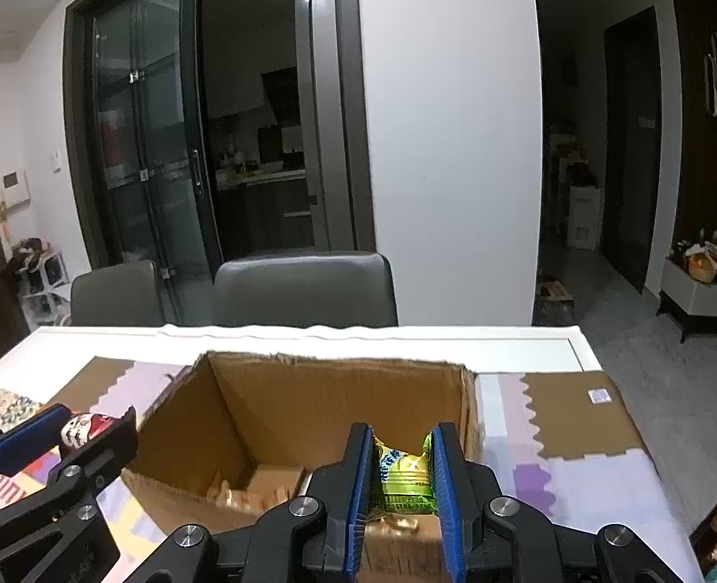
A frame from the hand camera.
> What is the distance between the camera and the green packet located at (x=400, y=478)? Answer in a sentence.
In this image, the depth of the green packet located at (x=400, y=478) is roughly 3.9 in.
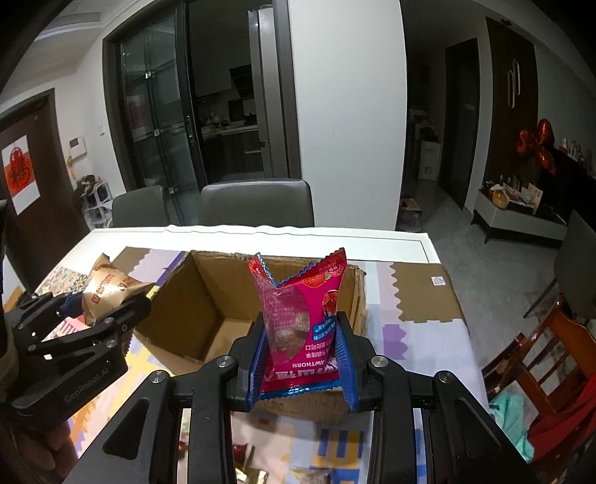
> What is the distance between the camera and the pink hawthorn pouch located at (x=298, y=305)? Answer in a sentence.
In this image, the depth of the pink hawthorn pouch located at (x=298, y=305) is roughly 3.9 in.
